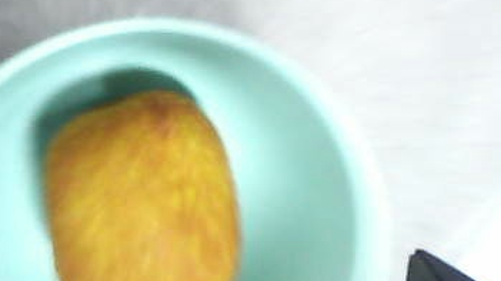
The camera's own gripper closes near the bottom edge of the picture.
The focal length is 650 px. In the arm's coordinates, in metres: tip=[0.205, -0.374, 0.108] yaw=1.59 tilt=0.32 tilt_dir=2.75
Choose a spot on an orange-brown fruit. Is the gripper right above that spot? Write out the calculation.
Orange-brown fruit: at (143, 208)
Going straight down, the gripper lands at: (164, 218)
Offset right in the picture ≈ -0.006 m
Offset up in the picture ≈ 0.003 m
Picture right, in the arm's axes = (cos(yaw), sin(yaw)) = (cos(1.59), sin(1.59)) = (-0.019, 1.000)
Picture up, in the arm's axes = (-sin(yaw), cos(yaw)) = (-1.000, -0.019)
Move = offset right × picture right + offset up × picture up = -0.006 × (-0.019, 1.000) + 0.003 × (-1.000, -0.019) = (-0.003, -0.006) m
New position = tip + move = (0.205, -0.374) + (-0.003, -0.006) = (0.202, -0.380) m
Length of the move = √((-0.003)² + (-0.006)²) = 0.007 m
Lined up (within 0.02 m)? 0.007 < 0.02, so yes
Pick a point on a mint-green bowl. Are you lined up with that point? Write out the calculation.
Mint-green bowl: at (316, 200)
Going straight down, the gripper lands at: (164, 218)
Offset right in the picture ≈ 0.044 m
Offset up in the picture ≈ 0.002 m
Picture right, in the arm's axes = (cos(yaw), sin(yaw)) = (cos(1.59), sin(1.59)) = (-0.019, 1.000)
Picture up, in the arm's axes = (-sin(yaw), cos(yaw)) = (-1.000, -0.019)
Move = offset right × picture right + offset up × picture up = 0.044 × (-0.019, 1.000) + 0.002 × (-1.000, -0.019) = (-0.003, 0.044) m
New position = tip + move = (0.205, -0.374) + (-0.003, 0.044) = (0.202, -0.330) m
Length of the move = √((-0.003)² + 0.044²) = 0.044 m
Lined up (within 0.02 m)? 0.044 ≥ 0.02, so no
